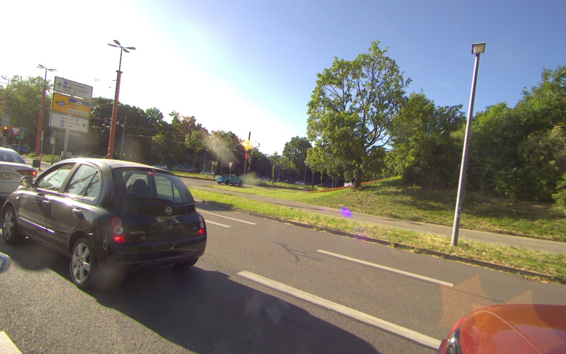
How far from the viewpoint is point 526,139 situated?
1891cm

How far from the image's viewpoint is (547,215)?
14552 mm

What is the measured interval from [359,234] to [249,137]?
41429mm

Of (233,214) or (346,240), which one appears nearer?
(346,240)

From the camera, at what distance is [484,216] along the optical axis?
15.6m

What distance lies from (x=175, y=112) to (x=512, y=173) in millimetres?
73566

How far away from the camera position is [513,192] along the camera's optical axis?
54.3 ft

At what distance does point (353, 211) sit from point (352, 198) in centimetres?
379

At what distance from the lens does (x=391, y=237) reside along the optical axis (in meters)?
9.83

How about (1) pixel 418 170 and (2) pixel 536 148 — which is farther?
(1) pixel 418 170

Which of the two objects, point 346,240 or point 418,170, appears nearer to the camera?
point 346,240

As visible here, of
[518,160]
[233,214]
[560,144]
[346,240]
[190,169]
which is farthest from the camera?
[190,169]

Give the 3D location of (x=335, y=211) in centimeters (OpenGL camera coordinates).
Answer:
(314, -157, -1766)

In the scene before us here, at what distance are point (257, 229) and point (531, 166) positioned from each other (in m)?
17.0

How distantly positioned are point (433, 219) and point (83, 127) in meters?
23.6

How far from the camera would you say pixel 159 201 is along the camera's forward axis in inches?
151

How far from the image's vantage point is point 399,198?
65.3 ft

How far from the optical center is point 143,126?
217 feet

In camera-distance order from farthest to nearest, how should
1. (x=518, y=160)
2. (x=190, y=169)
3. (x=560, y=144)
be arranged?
(x=190, y=169) → (x=518, y=160) → (x=560, y=144)

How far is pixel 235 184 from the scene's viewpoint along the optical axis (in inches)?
1604

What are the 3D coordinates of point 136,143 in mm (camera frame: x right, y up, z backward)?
(-33916, 9133, -66820)

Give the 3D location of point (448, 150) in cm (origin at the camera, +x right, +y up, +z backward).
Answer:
(1125, 225, -1996)

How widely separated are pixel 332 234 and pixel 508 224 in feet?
33.8
